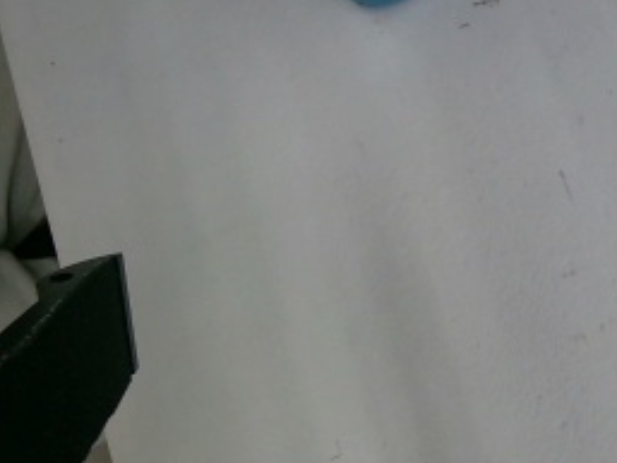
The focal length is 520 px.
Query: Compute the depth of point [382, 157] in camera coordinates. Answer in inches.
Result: 9.6 in
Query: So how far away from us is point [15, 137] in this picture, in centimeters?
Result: 42.9 cm
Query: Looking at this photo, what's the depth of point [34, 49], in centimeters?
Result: 27.8 cm
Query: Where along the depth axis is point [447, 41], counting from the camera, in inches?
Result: 9.8 in
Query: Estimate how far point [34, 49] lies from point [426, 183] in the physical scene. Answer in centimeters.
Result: 21.5 cm
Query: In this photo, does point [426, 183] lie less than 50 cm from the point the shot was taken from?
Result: Yes
